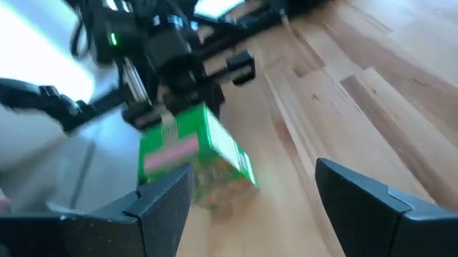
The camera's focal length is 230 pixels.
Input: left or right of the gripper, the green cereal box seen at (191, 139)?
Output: Easy: left.
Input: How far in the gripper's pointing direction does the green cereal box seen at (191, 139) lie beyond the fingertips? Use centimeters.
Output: I'd say 7.5cm.
